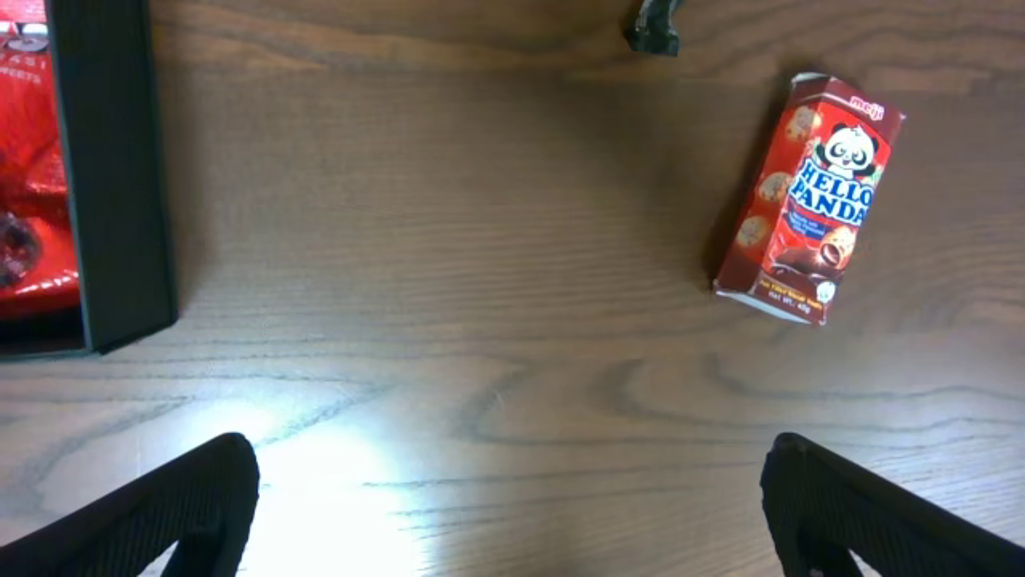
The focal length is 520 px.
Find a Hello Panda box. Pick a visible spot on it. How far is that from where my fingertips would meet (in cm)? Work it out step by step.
Where the fingertips would meet: at (506, 477), depth ≈ 9.5 cm
Hello Panda box: at (812, 189), depth ≈ 31.6 cm
Ahead = object depth - fingertip depth = 31.6 - 9.5 = 22.1 cm
Right of the fingertips ≈ 18.7 cm
Down from the fingertips ≈ -9.4 cm
Distance = sqrt(ahead^2 + right^2 + down^2) = sqrt(22.1^2 + 18.7^2 + (-9.4)^2) = 30.4 cm
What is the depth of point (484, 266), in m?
0.317
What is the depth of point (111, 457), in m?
0.277
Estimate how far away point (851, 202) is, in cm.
31.3
